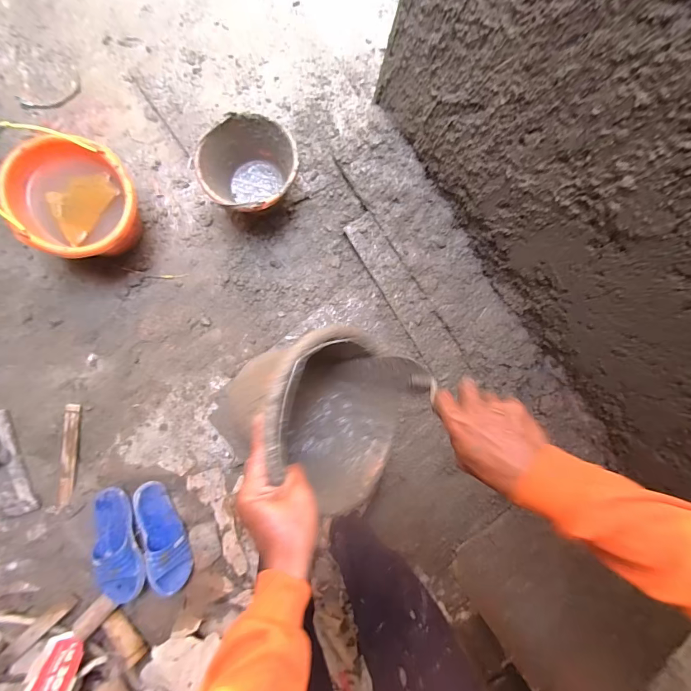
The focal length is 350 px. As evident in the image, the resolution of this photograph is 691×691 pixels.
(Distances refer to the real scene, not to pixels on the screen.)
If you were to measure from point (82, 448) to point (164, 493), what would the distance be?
0.259m

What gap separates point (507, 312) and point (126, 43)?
1.314 m

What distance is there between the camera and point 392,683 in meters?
0.503

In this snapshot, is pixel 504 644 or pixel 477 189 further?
pixel 504 644

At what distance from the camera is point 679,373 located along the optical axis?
0.631 meters

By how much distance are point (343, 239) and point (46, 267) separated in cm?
84.3

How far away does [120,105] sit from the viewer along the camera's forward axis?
3.198 feet

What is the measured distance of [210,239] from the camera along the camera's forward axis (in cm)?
100.6

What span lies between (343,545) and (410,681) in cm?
35.6

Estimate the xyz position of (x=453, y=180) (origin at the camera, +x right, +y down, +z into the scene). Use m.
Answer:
(0.263, -0.402, 0.844)

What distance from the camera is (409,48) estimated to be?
0.707 m

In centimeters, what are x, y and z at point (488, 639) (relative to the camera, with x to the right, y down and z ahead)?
(43.5, 89.1, 106.2)

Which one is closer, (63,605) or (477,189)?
(477,189)

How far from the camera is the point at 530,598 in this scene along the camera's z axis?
1002 mm

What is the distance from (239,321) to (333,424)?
54.6cm

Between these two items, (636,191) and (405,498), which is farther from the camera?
(405,498)

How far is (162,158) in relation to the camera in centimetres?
99.6

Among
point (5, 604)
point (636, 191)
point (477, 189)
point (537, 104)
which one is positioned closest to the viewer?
point (636, 191)

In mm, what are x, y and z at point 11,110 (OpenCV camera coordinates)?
(-896, -633, 923)

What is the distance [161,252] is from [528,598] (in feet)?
4.753

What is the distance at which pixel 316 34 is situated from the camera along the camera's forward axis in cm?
99.7

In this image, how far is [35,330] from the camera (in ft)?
3.148

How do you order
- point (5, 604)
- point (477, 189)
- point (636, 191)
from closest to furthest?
point (636, 191) < point (477, 189) < point (5, 604)
